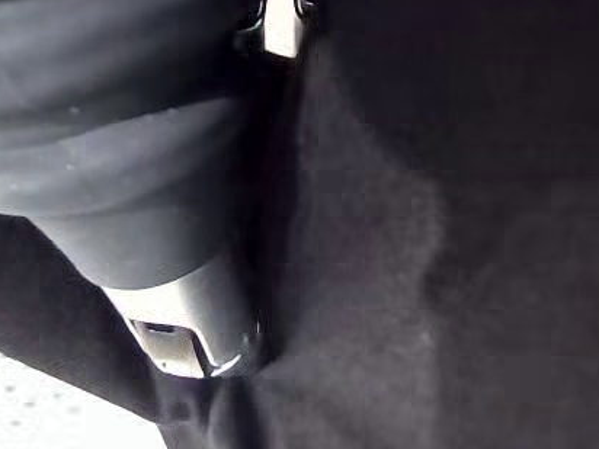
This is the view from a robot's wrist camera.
Input: 5 inches: is the spot at 582,69 farther than that from the camera? (yes/no)
Output: No.
Input: How far is the black clothes at 492,282 from me, looking through this camera? A rough figure will do.
Output: 3 inches.
Input: Report the depth value at the spot at 117,298. A rough figure will do.
Output: 3 inches.
Input: the camera and the spot at 410,276 more than 2.1 inches apart? (yes/no)
Output: Yes.
Input: What's the 3D distance the spot at 410,276 to the spot at 117,298? A rough figure will do.
Output: 2 inches.
Input: Under 1 inch from the camera, the spot at 588,12? (yes/no)
Output: No.
